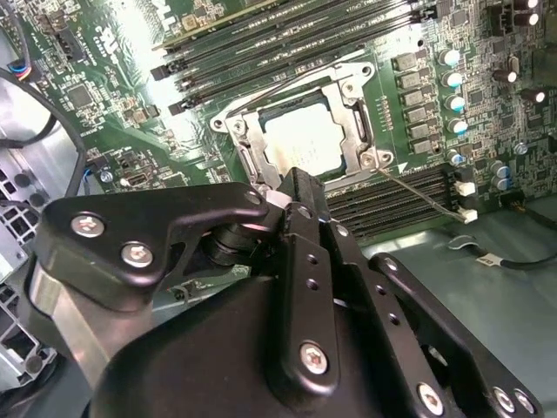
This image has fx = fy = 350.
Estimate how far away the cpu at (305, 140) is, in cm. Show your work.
Real size ≈ 5.0 cm
Endpoints: (264, 148), (343, 134)
Size in the image = √((343 − 264)² + (148 − 134)²) = 80 px
Depth = focal length × real size / size in the image = 350 × 5.0 / 80 = 21.9 cm
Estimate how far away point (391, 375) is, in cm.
6.9
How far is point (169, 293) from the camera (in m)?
0.29
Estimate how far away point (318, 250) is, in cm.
10.0
